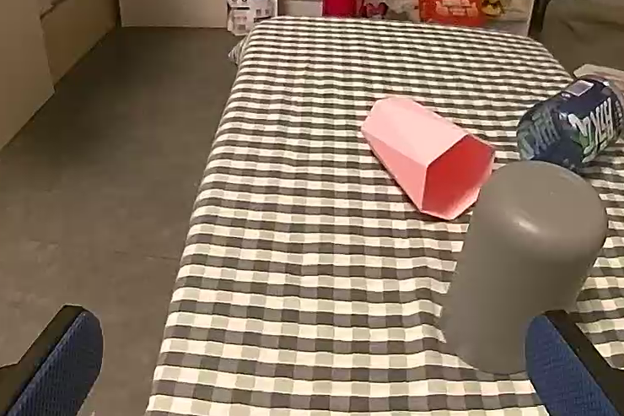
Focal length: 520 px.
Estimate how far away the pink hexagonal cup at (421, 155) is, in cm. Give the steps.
Physical size ~ 5.6 cm
Edge pixels: (403, 188), (444, 118)
Size in the image = sqrt((444 - 403)**2 + (188 - 118)**2) = 81 px
Depth = focal length * physical size / size in the image = 520 * 5.6 / 81 = 36.0 cm
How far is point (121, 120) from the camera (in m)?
1.434
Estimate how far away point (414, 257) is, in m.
0.336
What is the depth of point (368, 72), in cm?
56.0
